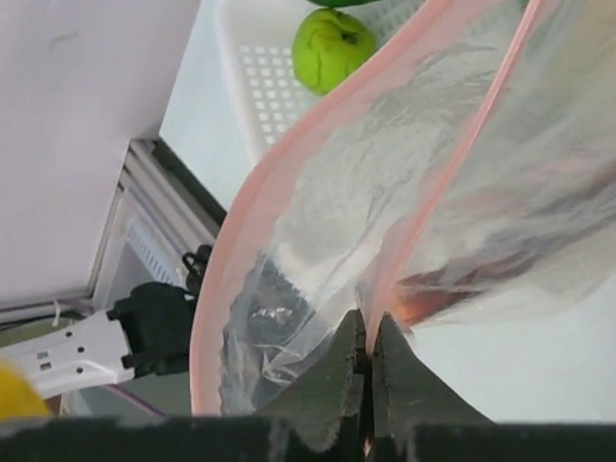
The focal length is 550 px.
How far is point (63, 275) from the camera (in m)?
0.84
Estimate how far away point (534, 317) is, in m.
0.41
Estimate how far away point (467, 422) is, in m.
0.08
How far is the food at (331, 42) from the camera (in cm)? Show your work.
Real size ≈ 6.7 cm
Edge pixels: (297, 77), (355, 19)
Size in pixels = √((355 − 297)² + (77 − 19)²) = 82 px
Depth = focal length × real size / size in pixels = 550 × 6.7 / 82 = 44.9 cm
